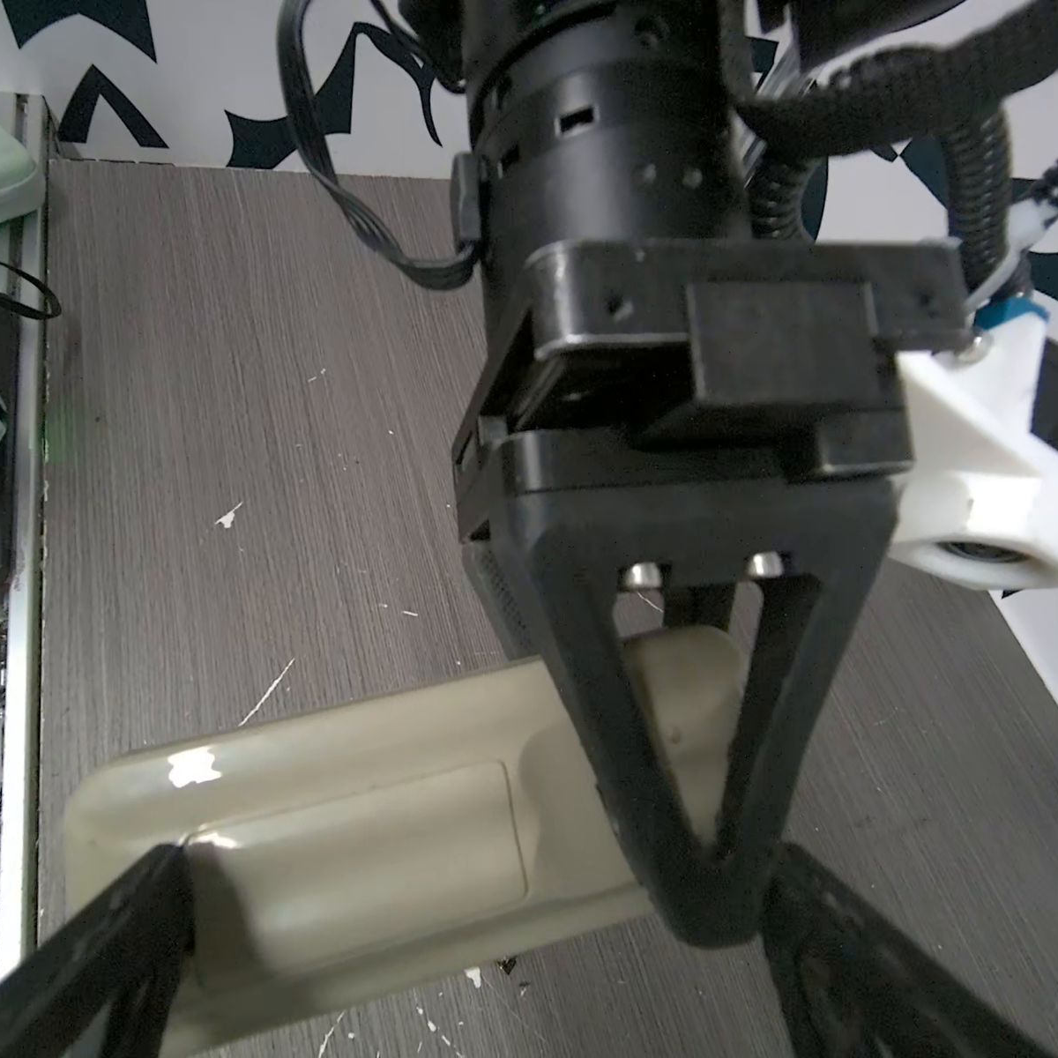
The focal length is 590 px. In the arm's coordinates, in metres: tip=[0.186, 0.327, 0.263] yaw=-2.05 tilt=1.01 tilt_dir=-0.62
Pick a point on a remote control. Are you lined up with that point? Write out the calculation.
Remote control: pixel (312, 825)
Going straight down, the gripper lands at: (464, 874)
Gap right in the picture ≈ -0.026 m
Gap up in the picture ≈ 0.007 m
Picture right, in the arm's axes = (cos(yaw), sin(yaw)) = (cos(-2.05), sin(-2.05)) = (-0.461, -0.887)
Picture up, in the arm's axes = (-sin(yaw), cos(yaw)) = (0.887, -0.461)
Move = gap right × picture right + gap up × picture up = -0.026 × (-0.461, -0.887) + 0.007 × (0.887, -0.461) = (0.018, 0.020) m
Goal = tip + move = (0.186, 0.327) + (0.018, 0.020) = (0.204, 0.347) m
Distance to move = √(0.018² + 0.020²) = 0.027 m
Lined up (within 0.02 m)? 0.027 ≥ 0.02, so no
